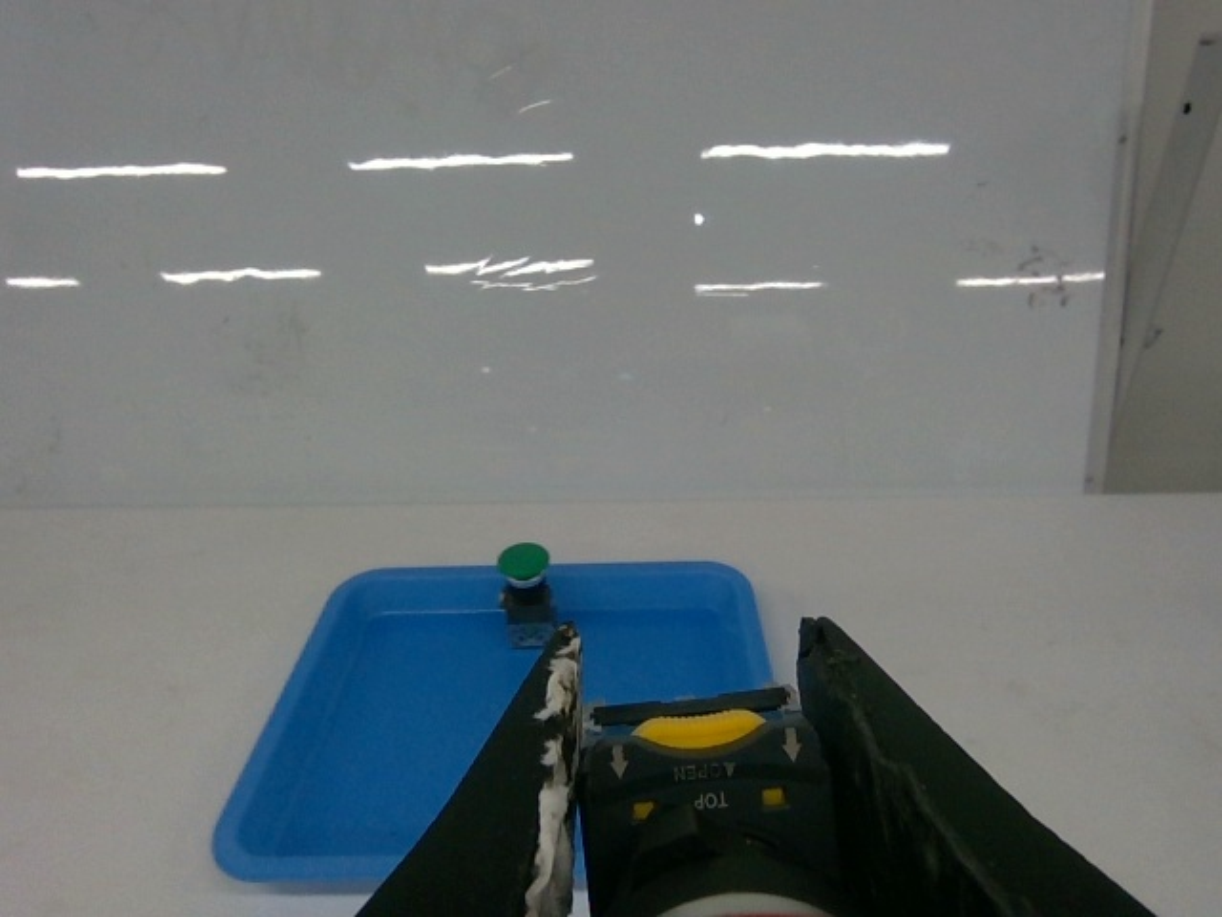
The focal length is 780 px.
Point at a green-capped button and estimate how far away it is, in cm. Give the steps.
Pixel: (520, 562)
Edge pixels: (497, 565), (548, 565)
Apparent span = 548 - 497 = 51 px
Physical span ~ 3.6 cm
Depth = focal length * physical span / apparent span = 780 * 3.6 / 51 = 55.1 cm
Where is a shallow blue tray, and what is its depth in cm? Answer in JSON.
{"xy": [384, 767], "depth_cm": 48.9}
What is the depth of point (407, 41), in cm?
68.8
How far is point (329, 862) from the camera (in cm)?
40.8
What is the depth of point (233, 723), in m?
0.527
